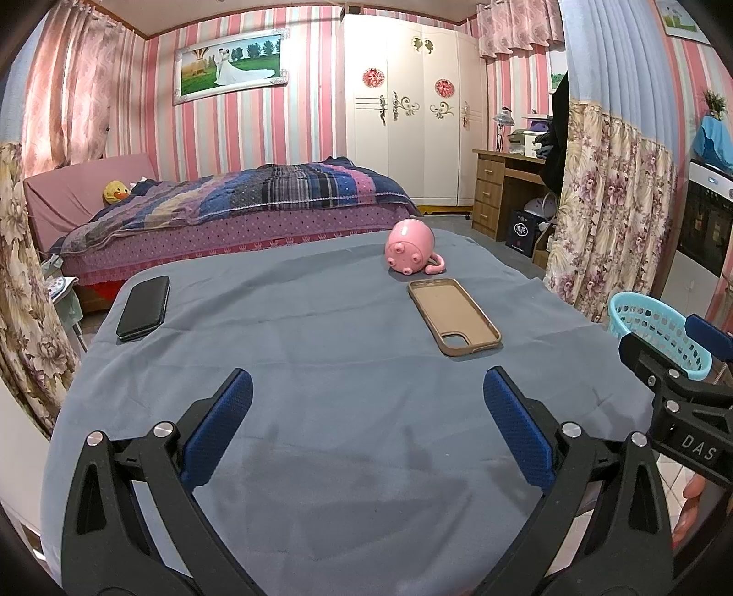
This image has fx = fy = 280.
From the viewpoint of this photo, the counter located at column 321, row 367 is 267 mm away.
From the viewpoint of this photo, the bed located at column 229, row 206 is 1133 mm away.
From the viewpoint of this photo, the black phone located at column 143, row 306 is 329 mm away.
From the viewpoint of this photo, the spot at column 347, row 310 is 354 mm away.
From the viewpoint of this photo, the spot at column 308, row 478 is 166 mm away.
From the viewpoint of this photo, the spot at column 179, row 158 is 2416 mm away.
